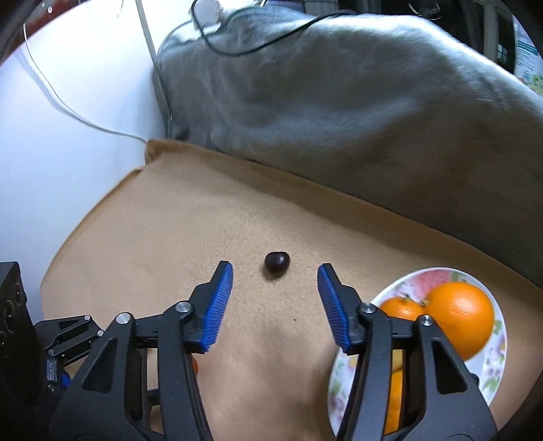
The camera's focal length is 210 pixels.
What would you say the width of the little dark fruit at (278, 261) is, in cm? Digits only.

2.2

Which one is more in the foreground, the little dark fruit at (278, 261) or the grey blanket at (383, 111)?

grey blanket

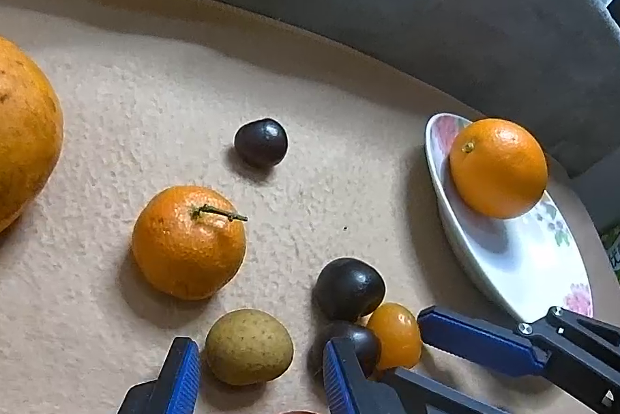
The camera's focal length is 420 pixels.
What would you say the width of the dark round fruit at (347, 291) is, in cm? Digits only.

2.6

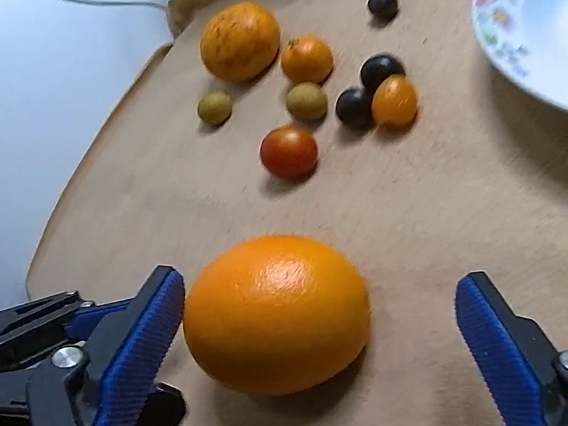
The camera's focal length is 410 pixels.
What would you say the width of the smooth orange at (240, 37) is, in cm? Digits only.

7.0

